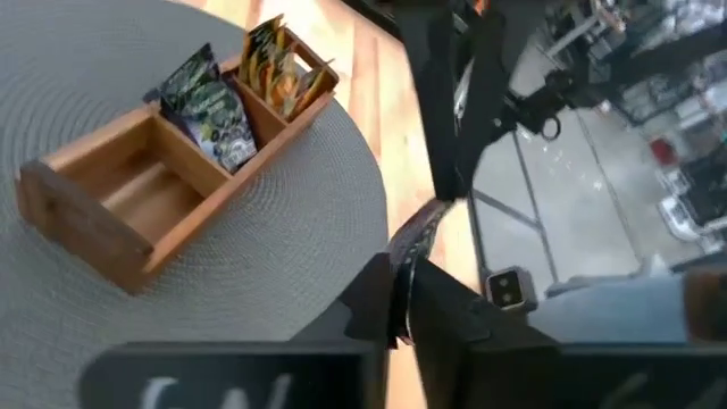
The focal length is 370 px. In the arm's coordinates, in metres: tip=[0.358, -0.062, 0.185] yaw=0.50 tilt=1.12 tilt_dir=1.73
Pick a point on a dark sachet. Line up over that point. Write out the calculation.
Dark sachet: at (411, 241)
Going straight down, the gripper lands at: (216, 390)
Gap right in the picture ≈ -0.002 m
Gap up in the picture ≈ 0.006 m
Picture right, in the arm's axes = (cos(yaw), sin(yaw)) = (cos(0.50), sin(0.50)) = (0.878, 0.479)
Picture up, in the arm's axes = (-sin(yaw), cos(yaw)) = (-0.479, 0.878)
Move = gap right · picture right + gap up · picture up = -0.002 · (0.878, 0.479) + 0.006 · (-0.479, 0.878) = (-0.005, 0.004) m
Target = tip + move = (0.358, -0.062) + (-0.005, 0.004) = (0.353, -0.058) m
Distance to move = √((-0.005)² + 0.004²) = 0.006 m
Lined up to begin with (within 0.02 m)? 0.006 < 0.02, so yes
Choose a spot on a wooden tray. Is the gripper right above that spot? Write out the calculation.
Wooden tray: at (125, 193)
Going straight down, the gripper lands at: (216, 390)
Gap right in the picture ≈ -0.093 m
Gap up in the picture ≈ 0.108 m
Picture right, in the arm's axes = (cos(yaw), sin(yaw)) = (cos(0.50), sin(0.50)) = (0.878, 0.479)
Picture up, in the arm's axes = (-sin(yaw), cos(yaw)) = (-0.479, 0.878)
Move = gap right · picture right + gap up · picture up = -0.093 · (0.878, 0.479) + 0.108 · (-0.479, 0.878) = (-0.133, 0.050) m
Target = tip + move = (0.358, -0.062) + (-0.133, 0.050) = (0.225, -0.012) m
Distance to move = √((-0.133)² + 0.050²) = 0.142 m
Lined up (within 0.02 m)? 0.142 ≥ 0.02, so no
